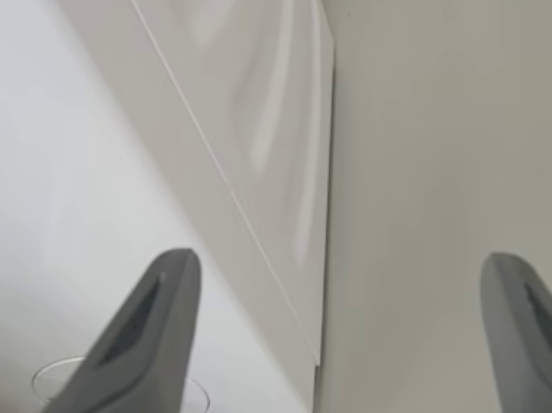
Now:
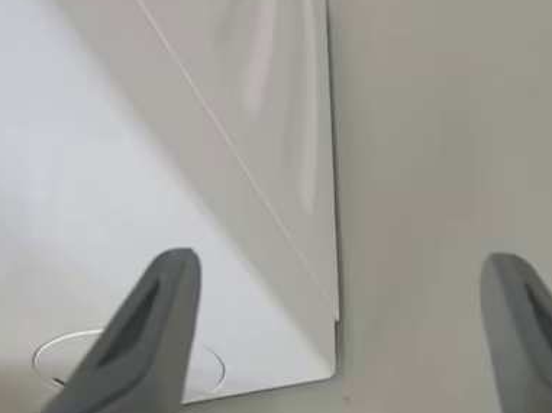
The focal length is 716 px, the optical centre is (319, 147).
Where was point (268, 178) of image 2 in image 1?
[267, 230]
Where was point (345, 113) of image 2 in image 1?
[343, 169]
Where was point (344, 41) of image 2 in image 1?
[347, 99]
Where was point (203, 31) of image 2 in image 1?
[221, 94]
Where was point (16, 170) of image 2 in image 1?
[45, 209]
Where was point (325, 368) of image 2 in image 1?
[304, 410]
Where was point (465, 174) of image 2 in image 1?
[450, 238]
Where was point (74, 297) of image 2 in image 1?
[79, 325]
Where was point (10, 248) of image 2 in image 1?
[28, 276]
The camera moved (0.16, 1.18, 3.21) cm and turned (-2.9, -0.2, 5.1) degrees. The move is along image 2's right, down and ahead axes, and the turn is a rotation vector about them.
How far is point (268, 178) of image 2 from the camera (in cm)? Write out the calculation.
Match in image 1: (267, 230)
Lens distortion: small
Without the rotation = (267, 230) rotated by (2.9, 0.2, -5.1) degrees = (276, 198)
Disparity in y = 198 - 178 = 20 px
Pixels from centre = 198 - 147 = 51 px
Depth = (focal length * move down - pixels from centre * move ahead) / disparity = (716 * 1.18 - 51 * 3.21) / 20 = (844.88 - 163.71) / 20 = 681.17 / 20 = 34.1 cm
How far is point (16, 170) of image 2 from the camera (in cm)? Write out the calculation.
Match in image 1: (45, 209)
Lens distortion: small
Without the rotation = (45, 209) rotated by (2.9, 0.2, -5.1) degrees = (54, 196)
Disparity in x = 54 - 16 = 38 px
Pixels from centre = 54 - 319 = -265 px
Depth = (focal length * move right - pixels from centre * move ahead) / disparity = (716 * 0.16 - (-265) * 3.21) / 38 = (114.56 - (-850.65)) / 38 = 965.21 / 38 = 25.4 cm
